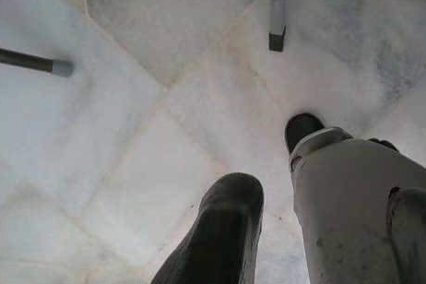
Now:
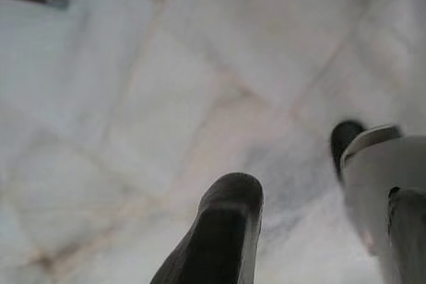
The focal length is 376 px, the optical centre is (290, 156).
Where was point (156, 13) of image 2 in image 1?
[161, 96]
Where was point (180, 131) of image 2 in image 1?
[167, 210]
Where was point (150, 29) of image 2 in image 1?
[153, 110]
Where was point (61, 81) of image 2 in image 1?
[54, 142]
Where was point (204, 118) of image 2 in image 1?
[192, 202]
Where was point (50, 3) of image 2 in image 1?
[55, 70]
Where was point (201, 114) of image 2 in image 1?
[190, 198]
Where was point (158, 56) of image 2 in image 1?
[156, 137]
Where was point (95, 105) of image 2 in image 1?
[85, 171]
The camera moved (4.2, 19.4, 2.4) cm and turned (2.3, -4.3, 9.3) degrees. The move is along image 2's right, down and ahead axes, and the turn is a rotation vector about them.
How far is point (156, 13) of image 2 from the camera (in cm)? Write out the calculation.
Same point in image 1: (161, 96)
Lens distortion: small
With the camera's turn undone = (161, 96) rotated by (-2.3, 4.3, -9.3) degrees = (186, 131)
Parallax in y = 131 - 13 = 118 px
Pixels from centre = 131 - 156 = -25 px
Depth = (focal length * move down - pixels from centre * move ahead) / parallax = (376 * 19.4 - (-25) * 2.4) / 118 = (7294.4 - (-60)) / 118 = 7354.4 / 118 = 62.3 cm
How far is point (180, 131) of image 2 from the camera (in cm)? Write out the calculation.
Same point in image 1: (167, 210)
Lens distortion: small
With the camera's turn undone = (167, 210) rotated by (-2.3, 4.3, -9.3) degrees = (208, 241)
Parallax in y = 241 - 131 = 110 px
Pixels from centre = 241 - 156 = 85 px
Depth = (focal length * move down - pixels from centre * move ahead) / parallax = (376 * 19.4 - 85 * 2.4) / 110 = (7294.4 - 204) / 110 = 7090.4 / 110 = 64.5 cm
